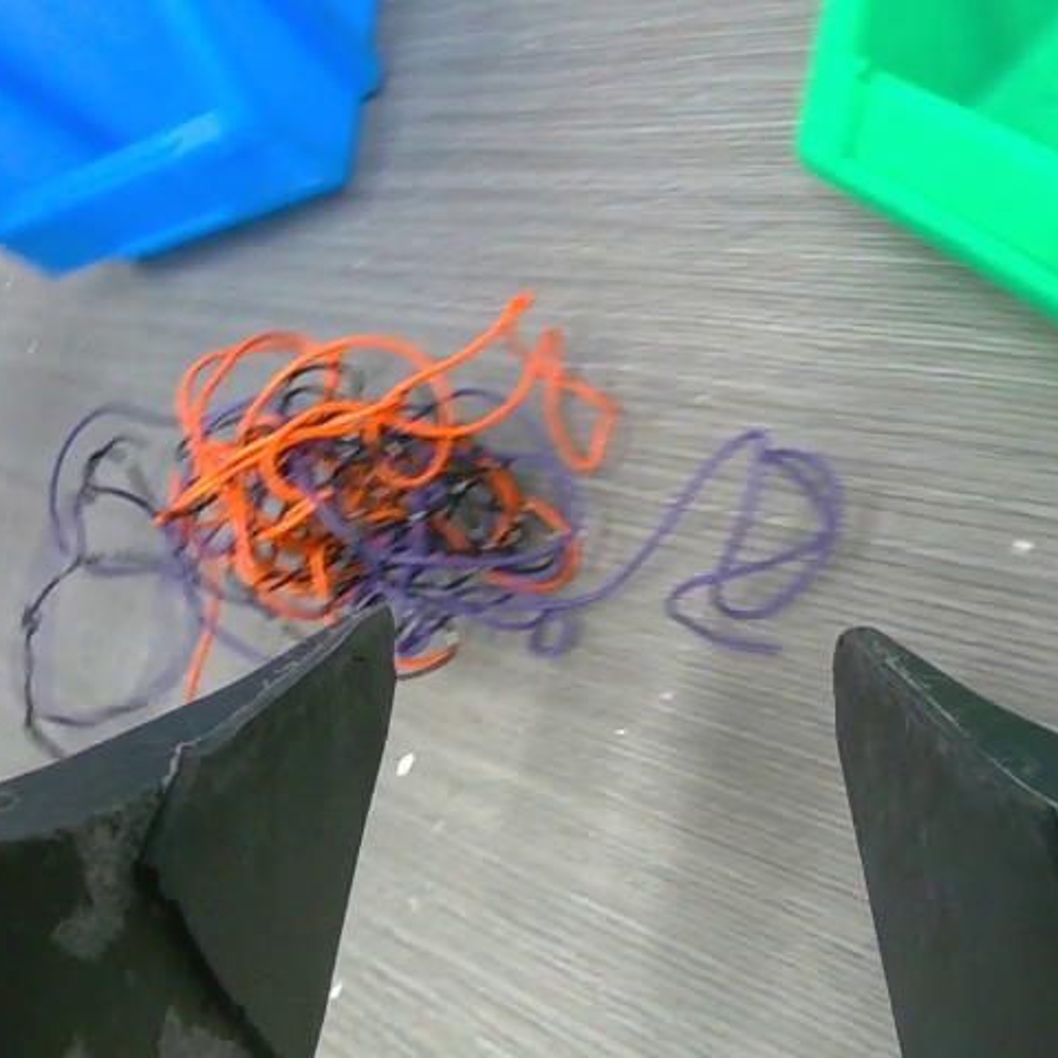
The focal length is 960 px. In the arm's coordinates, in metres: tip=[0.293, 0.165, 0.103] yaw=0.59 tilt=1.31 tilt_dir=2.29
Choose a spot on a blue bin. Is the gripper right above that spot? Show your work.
Blue bin: at (113, 126)
Going straight down, the gripper lands at: (787, 737)
Error right in the picture ≈ -0.275 m
Error up in the picture ≈ 0.282 m
Picture right, in the arm's axes = (cos(yaw), sin(yaw)) = (cos(0.59), sin(0.59)) = (0.831, 0.556)
Picture up, in the arm's axes = (-sin(yaw), cos(yaw)) = (-0.556, 0.831)
Move = error right × picture right + error up × picture up = -0.275 × (0.831, 0.556) + 0.282 × (-0.556, 0.831) = (-0.385, 0.081) m
Target = tip + move = (0.293, 0.165) + (-0.385, 0.081) = (-0.092, 0.246) m
Length of the move = √((-0.385)² + 0.081²) = 0.393 m
Lined up (within 0.02 m)? 0.393 ≥ 0.02, so no
